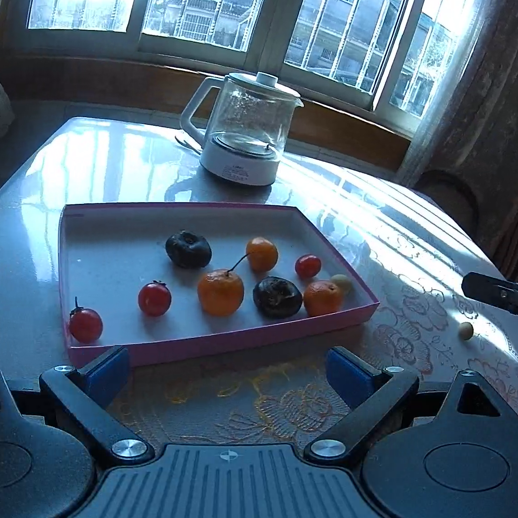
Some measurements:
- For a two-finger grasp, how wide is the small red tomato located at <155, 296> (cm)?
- Around 2.8 cm, I'd say.
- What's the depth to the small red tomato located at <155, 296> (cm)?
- Its depth is about 27.2 cm.
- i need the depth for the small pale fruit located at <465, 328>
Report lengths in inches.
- About 14.7 in from the camera.
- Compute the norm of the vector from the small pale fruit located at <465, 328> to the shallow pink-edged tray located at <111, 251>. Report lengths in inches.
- About 17.8 in, straight-line.
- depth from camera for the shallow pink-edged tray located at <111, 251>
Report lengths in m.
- Close to 0.333 m.
